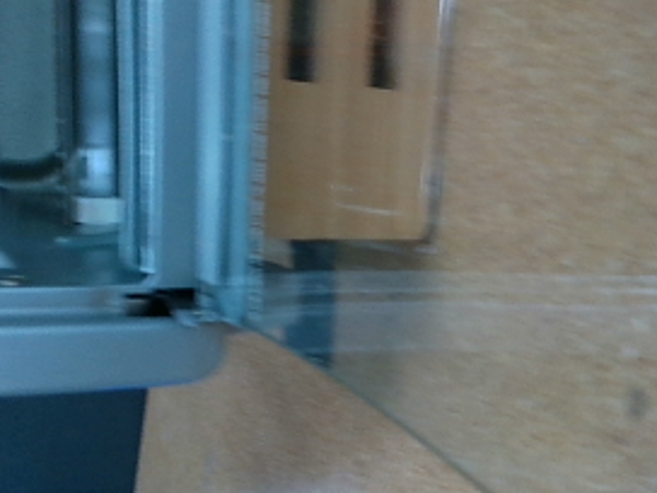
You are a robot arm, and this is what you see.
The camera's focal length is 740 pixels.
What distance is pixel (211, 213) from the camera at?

7.5 inches

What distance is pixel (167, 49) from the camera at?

7.4 inches

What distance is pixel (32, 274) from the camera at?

7.9 inches

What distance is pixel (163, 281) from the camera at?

7.8 inches

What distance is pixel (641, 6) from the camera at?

5.8 inches

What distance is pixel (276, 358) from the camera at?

14.4 inches

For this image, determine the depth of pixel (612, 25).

6.1 inches

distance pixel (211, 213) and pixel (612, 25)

4.1 inches

